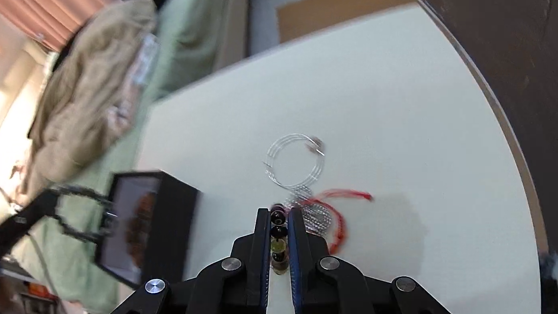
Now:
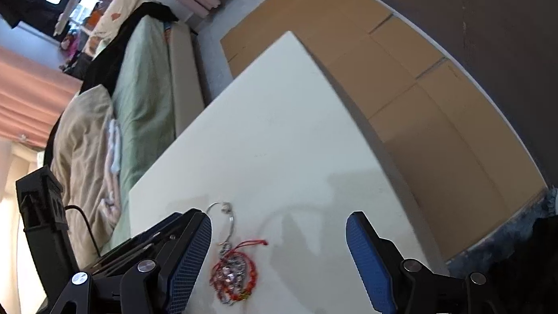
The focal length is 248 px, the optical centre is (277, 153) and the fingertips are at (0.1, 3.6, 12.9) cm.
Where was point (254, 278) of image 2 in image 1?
[341, 241]
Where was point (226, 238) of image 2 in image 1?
[306, 181]
